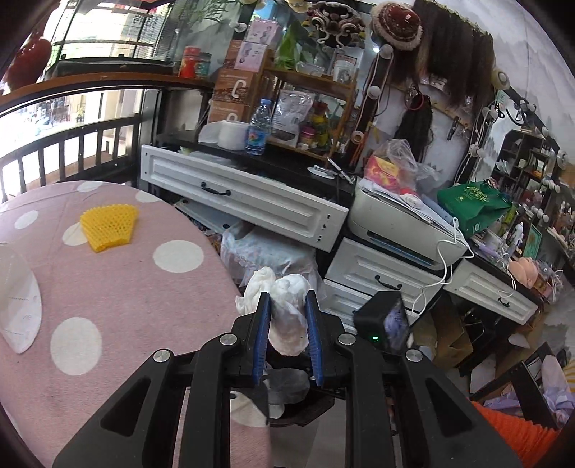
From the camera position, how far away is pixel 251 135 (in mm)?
661

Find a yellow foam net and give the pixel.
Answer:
[108,227]

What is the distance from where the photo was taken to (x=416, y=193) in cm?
60.3

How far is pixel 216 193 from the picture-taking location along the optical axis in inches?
24.62

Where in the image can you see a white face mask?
(18,306)

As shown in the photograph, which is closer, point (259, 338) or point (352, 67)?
point (259, 338)

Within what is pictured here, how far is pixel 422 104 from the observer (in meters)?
0.659

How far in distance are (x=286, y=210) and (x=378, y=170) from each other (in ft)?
1.063

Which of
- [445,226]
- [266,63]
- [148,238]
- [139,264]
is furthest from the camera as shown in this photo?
[266,63]

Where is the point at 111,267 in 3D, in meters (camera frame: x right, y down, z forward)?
(-0.228, 0.033, 0.216)

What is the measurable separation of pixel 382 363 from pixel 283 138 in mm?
846

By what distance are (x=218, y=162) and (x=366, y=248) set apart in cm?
54.7

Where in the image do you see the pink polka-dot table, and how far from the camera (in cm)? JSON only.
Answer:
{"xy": [119, 288], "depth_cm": 19.8}

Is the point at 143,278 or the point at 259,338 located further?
the point at 143,278

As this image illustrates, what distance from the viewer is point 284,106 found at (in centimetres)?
75.0

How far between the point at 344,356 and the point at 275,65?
90.0cm

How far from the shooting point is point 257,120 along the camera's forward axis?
2.099 feet

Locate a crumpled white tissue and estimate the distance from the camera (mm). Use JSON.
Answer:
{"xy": [288, 317], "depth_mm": 107}

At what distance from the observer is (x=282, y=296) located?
0.107 m

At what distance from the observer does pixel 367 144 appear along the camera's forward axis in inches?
32.78

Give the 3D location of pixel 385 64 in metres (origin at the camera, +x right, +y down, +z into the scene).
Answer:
(0.396, -0.725, 0.623)

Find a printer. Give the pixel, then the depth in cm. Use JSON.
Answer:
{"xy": [403, 223], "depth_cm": 56.5}
